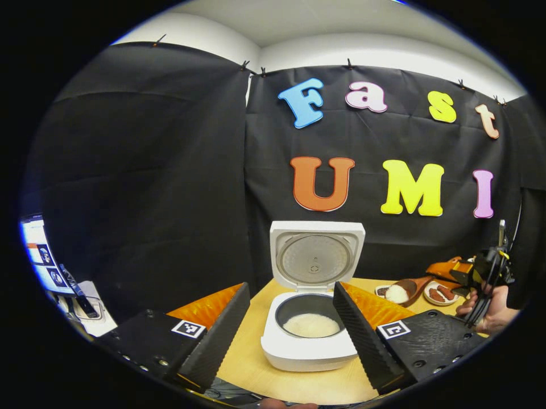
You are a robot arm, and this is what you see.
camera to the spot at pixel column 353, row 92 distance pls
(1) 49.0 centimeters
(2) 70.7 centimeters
2
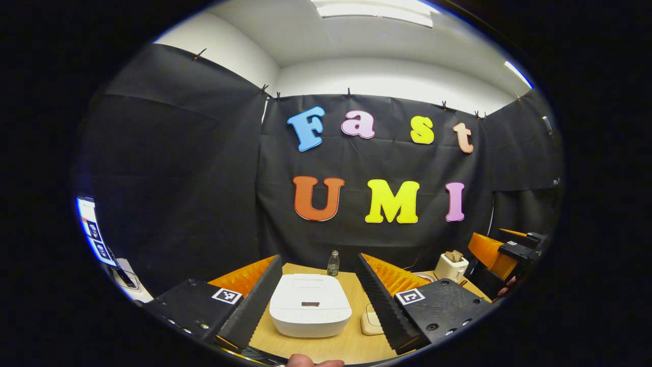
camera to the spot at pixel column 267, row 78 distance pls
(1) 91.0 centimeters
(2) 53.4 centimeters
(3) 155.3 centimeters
3
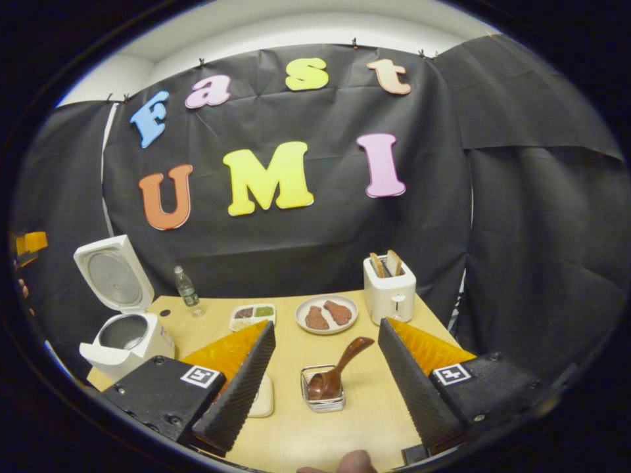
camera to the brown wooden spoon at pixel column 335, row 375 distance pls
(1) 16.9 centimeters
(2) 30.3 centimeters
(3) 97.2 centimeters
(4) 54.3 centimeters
2
